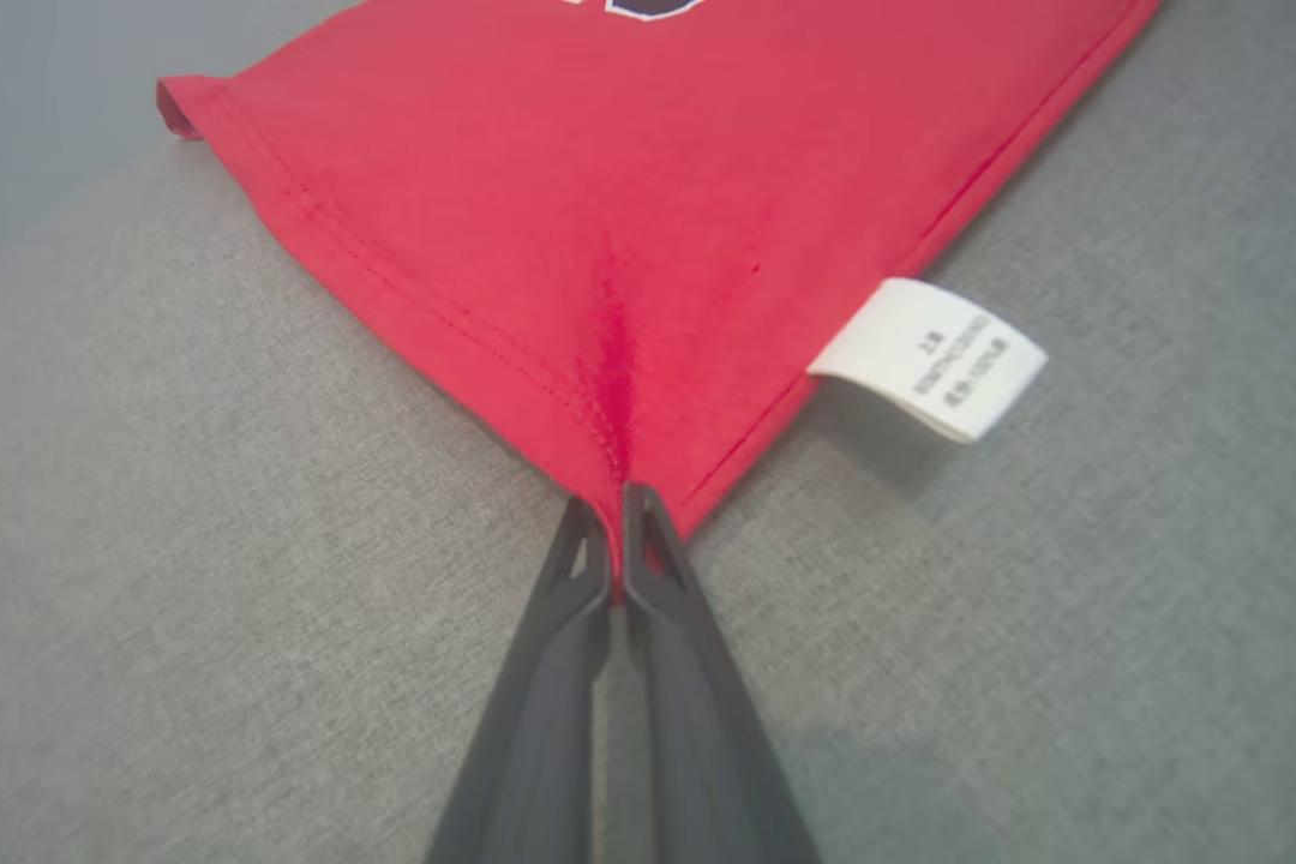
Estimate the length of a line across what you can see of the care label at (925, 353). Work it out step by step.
Actual size ~ 3.1 cm
Edges: (853, 320), (1019, 397)
Apparent size = sqrt((1019 - 853)**2 + (397 - 320)**2) = 183 px
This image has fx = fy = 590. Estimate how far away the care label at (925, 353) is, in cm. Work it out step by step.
Distance = focal length * actual size / apparent size = 590 * 3.1 / 183 = 10.0 cm
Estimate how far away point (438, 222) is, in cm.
16.2
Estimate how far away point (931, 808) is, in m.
0.09
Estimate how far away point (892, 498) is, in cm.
11.4
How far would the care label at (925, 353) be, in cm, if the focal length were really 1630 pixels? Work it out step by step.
Distance = focal length * actual size / apparent size = 1630 * 3.1 / 183 = 27.6 cm
